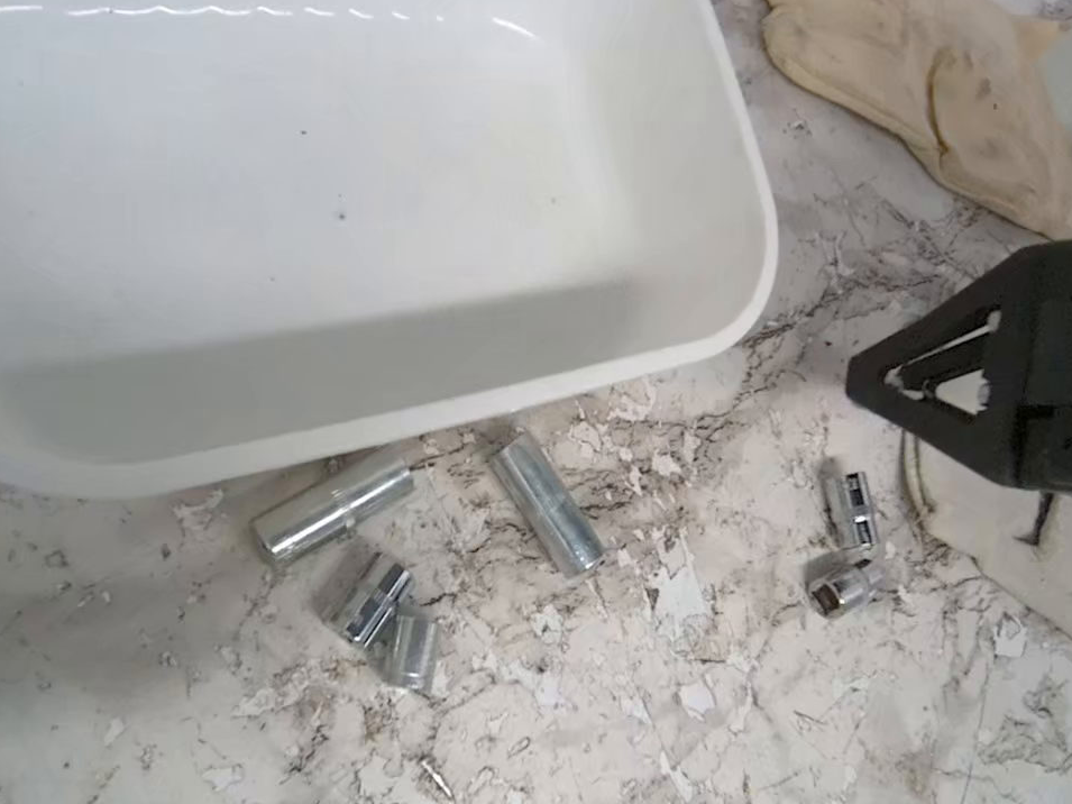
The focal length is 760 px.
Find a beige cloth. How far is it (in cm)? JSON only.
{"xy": [881, 29], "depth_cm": 38.4}
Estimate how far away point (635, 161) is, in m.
0.289
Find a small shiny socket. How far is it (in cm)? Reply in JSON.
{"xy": [538, 492], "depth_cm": 25.3}
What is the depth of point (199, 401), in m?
0.223
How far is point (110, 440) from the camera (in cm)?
21.1
